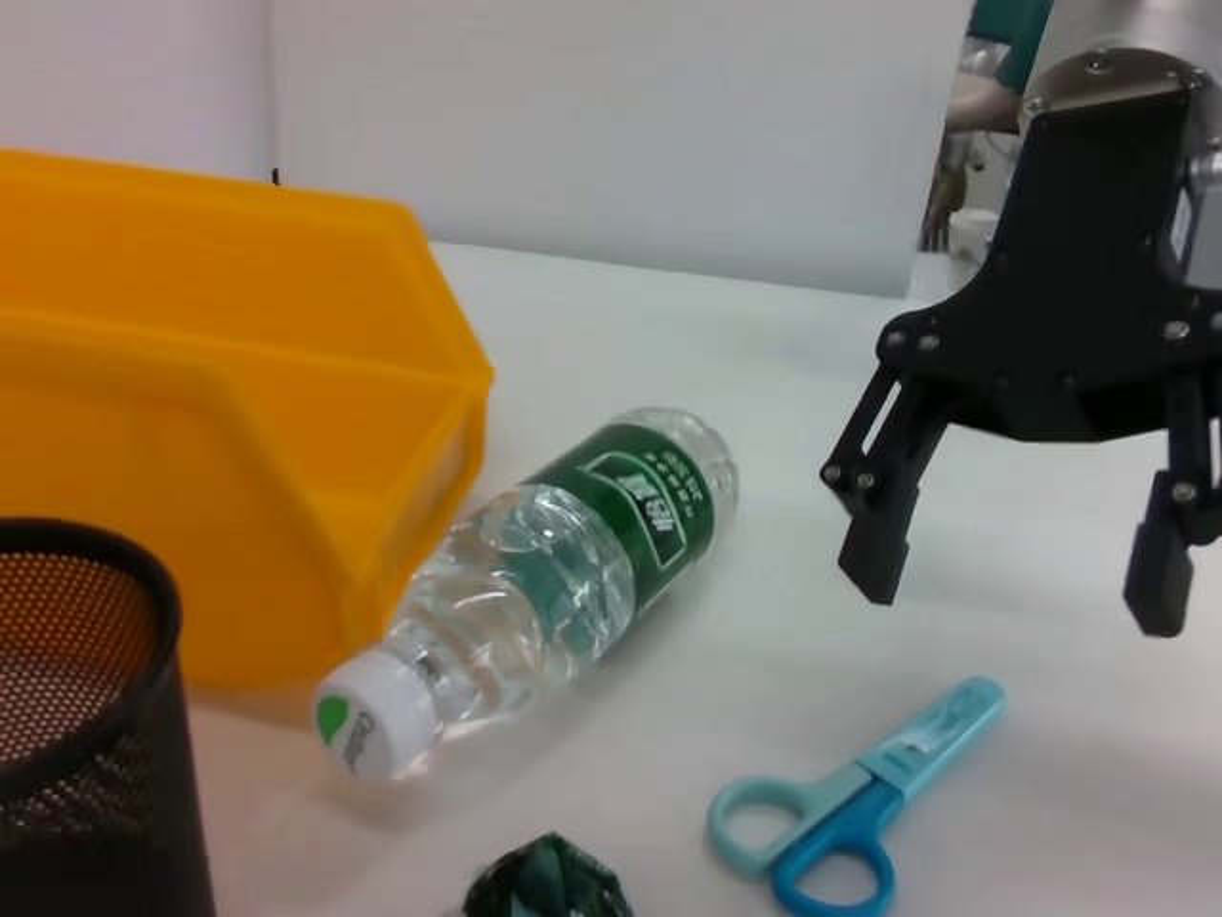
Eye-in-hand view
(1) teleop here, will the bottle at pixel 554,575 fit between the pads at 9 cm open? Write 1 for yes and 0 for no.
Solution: 1
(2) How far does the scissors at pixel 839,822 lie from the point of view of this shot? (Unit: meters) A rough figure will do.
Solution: 0.32
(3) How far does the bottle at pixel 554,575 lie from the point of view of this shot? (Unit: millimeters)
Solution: 346
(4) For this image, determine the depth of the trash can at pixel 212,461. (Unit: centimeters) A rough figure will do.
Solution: 31
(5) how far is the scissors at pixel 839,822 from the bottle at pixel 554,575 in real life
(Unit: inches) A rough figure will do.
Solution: 4
